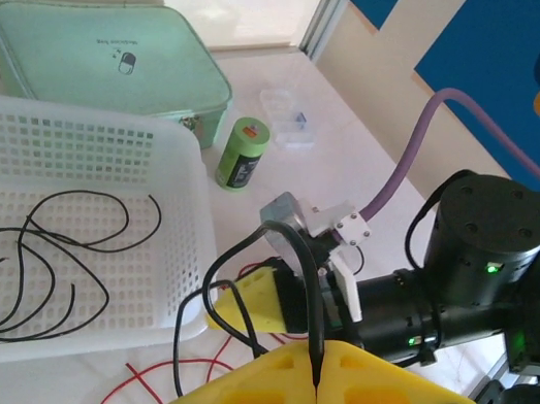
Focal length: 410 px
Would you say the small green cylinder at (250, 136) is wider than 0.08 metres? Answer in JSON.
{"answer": false}
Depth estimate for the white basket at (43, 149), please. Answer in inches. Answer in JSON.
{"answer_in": 17.6}
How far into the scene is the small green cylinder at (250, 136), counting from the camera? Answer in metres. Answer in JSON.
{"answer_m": 0.523}
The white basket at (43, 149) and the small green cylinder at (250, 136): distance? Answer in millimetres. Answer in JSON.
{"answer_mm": 234}
